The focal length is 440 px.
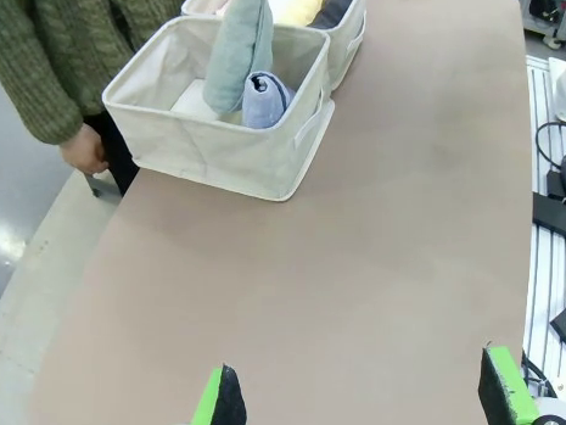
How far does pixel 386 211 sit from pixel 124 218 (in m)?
0.380

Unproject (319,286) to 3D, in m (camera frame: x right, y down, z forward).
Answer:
(0.045, 0.092, 0.544)

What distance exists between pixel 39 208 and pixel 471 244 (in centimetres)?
186.4

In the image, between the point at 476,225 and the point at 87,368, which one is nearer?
the point at 87,368

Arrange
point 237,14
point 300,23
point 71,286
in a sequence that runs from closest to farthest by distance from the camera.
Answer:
point 237,14 → point 300,23 → point 71,286

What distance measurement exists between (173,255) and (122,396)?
0.661 feet

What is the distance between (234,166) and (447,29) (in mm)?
555

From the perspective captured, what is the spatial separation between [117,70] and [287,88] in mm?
332

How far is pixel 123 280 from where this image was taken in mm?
576

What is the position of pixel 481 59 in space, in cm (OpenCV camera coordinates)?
(37.4, -30.1, 75.4)

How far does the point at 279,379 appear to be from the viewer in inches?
19.17

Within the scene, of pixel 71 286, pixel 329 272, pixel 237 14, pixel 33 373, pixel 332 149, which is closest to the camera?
pixel 237 14

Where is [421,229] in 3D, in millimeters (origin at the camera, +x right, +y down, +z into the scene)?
(186, 22, 572)

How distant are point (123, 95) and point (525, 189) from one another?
616 mm

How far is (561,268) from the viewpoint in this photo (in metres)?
0.663

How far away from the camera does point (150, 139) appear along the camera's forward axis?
60.1 cm

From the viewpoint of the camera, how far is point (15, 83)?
0.618 metres

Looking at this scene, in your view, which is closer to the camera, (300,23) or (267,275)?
(267,275)

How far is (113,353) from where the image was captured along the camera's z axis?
0.522 meters

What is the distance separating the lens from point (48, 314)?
1505mm

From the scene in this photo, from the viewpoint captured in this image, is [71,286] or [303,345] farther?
[71,286]

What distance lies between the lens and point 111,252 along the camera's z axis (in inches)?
23.73

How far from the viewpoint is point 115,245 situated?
608 mm
